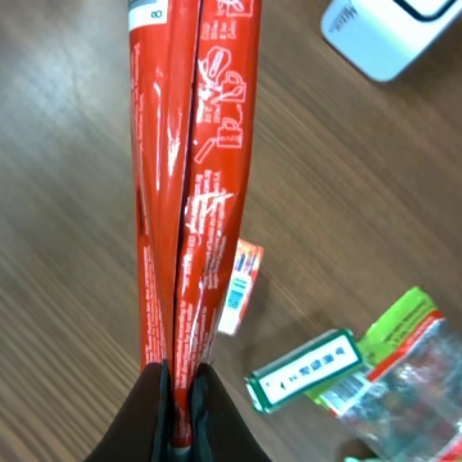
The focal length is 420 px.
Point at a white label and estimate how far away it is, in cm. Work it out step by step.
Location: (334, 357)
Edge pixels: (264, 392), (352, 347)
Span in pixels = √((352 - 264)² + (392 - 347)²) = 99 px
Physical span ≈ 8.4 cm
Depth = focal length × physical span / span in pixels = 420 × 8.4 / 99 = 35.6 cm
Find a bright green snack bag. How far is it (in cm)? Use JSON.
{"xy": [429, 404], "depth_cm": 33.0}
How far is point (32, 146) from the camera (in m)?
0.391
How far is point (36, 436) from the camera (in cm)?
36.0
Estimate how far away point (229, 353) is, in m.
0.373
